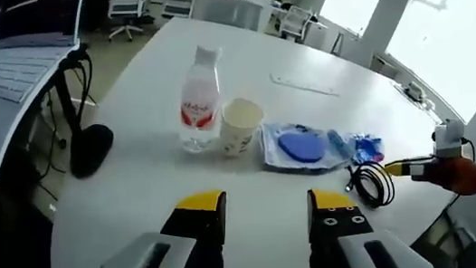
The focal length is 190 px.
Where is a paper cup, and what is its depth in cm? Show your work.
Pixel: (242, 116)
Edge pixels: (224, 153), (248, 100)
Size in the image = √((248 − 224)² + (153 − 100)²) = 58 px
Physical size ≈ 9.8 cm
Depth = focal length × physical size / size in the image = 190 × 9.8 / 58 = 32.1 cm
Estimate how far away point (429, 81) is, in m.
1.902
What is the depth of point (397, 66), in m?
2.326
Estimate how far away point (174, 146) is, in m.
0.289
